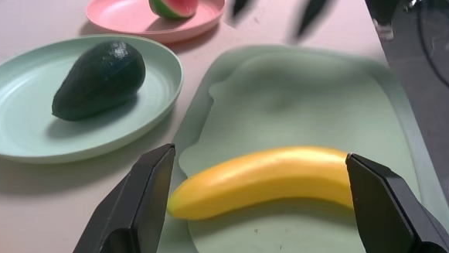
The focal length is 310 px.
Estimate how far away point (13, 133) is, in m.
0.270
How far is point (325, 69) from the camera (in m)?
0.352
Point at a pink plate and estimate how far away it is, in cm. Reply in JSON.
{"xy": [121, 10], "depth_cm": 46.2}
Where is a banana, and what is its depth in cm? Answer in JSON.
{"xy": [248, 180], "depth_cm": 20.3}
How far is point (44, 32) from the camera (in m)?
0.427
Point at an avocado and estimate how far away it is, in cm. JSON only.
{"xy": [106, 78], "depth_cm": 26.1}
